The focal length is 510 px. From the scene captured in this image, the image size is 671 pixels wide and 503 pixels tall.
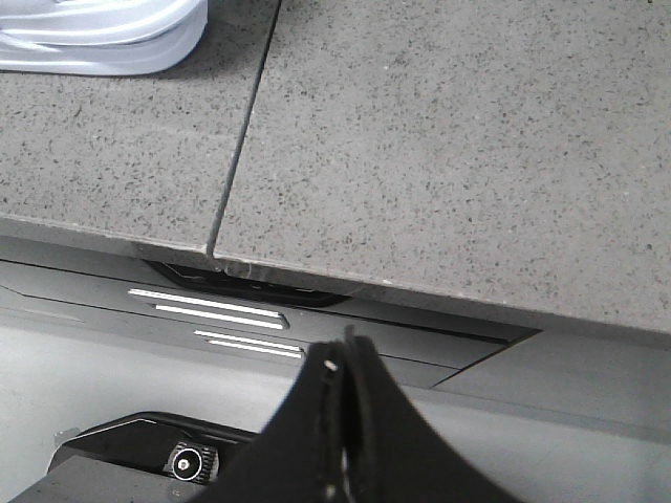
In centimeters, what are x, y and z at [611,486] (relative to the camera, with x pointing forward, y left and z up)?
(113.7, -61.1, -54.1)

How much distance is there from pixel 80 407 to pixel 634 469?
4.118 feet

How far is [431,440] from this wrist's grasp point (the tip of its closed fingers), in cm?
4.4

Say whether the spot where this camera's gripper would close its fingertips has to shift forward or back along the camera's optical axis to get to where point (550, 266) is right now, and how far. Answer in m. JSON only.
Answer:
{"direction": "forward", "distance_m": 0.157}

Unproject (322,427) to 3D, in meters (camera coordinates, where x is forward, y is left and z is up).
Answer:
(0.079, 0.002, -0.028)

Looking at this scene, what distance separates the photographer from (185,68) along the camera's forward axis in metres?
0.32

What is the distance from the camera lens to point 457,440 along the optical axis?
3.837 ft

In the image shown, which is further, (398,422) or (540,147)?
(540,147)

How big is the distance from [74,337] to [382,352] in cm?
90.8

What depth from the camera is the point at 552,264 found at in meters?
0.27

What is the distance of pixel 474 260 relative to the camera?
276 mm

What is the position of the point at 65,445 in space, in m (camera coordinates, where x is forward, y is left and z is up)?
(1.061, 0.543, -0.421)

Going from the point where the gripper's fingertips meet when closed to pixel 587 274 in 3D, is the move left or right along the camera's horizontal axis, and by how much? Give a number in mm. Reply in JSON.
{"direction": "right", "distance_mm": 131}

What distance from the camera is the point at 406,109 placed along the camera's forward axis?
310 millimetres

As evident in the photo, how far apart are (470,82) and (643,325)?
0.543 feet

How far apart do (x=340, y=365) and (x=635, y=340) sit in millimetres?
247

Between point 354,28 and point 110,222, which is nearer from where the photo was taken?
point 110,222

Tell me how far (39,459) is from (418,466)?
4.484ft

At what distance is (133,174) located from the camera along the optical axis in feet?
0.98

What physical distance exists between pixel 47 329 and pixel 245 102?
117.1 centimetres

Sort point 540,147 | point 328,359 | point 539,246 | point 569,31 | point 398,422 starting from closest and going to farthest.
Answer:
1. point 398,422
2. point 328,359
3. point 539,246
4. point 540,147
5. point 569,31

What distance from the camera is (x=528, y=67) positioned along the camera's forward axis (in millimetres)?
318

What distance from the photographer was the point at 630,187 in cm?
28.9

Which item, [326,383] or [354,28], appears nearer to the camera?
[326,383]

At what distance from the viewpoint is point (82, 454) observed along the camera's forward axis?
1040 millimetres

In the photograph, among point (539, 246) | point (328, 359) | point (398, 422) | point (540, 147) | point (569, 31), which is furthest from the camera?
point (569, 31)

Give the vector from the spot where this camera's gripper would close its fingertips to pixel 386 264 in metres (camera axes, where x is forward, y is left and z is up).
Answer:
(0.160, -0.026, 0.018)
